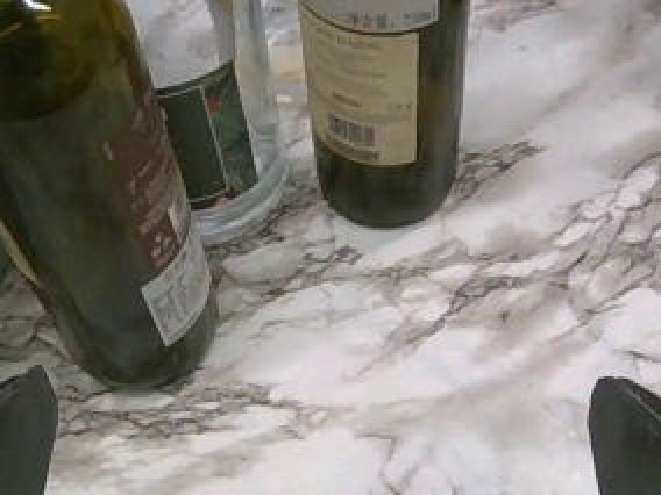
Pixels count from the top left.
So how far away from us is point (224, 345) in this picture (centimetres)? approximately 44.0 centimetres
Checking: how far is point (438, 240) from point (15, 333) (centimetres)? approximately 21.6 centimetres
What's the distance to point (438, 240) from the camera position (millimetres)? approximately 469 millimetres
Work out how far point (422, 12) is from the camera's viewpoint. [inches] approximately 14.4 inches
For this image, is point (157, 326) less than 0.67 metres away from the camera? yes
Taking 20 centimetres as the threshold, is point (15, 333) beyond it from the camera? yes
